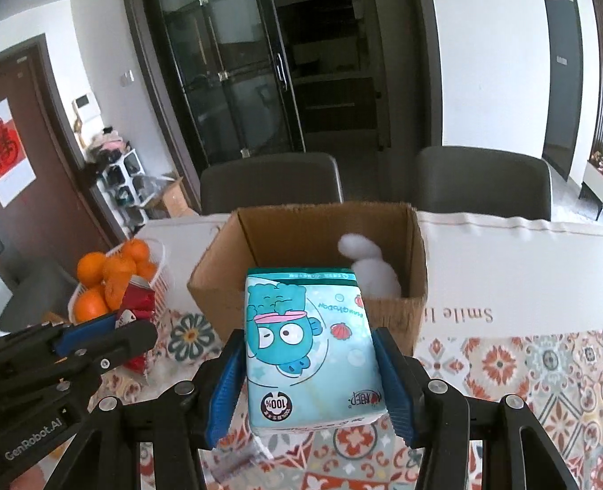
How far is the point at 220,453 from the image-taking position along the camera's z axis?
0.831 feet

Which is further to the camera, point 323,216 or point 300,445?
point 323,216

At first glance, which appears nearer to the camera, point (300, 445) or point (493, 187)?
point (300, 445)

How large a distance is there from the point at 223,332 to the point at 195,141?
161.7cm

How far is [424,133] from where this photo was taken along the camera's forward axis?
4.307 ft

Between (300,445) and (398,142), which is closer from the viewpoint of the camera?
(300,445)

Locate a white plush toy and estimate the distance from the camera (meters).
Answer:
[372, 268], 0.318 meters

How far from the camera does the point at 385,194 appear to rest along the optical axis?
170.6cm

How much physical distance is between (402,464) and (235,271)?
32.1 centimetres

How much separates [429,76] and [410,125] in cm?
40.0

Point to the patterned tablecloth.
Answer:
(572,384)

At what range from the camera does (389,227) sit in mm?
326

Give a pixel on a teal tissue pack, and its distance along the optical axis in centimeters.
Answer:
(310, 349), 9.6 centimeters

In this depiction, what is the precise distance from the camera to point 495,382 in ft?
0.81

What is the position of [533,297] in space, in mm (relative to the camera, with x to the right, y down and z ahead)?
(373, 78, 319)

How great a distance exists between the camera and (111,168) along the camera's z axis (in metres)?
1.48

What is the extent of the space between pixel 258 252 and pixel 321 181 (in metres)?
0.26

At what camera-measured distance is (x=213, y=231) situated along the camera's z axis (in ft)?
2.09

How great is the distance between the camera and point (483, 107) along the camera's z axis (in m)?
0.96

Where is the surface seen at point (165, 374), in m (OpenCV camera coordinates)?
(-0.215, 0.197, 0.354)
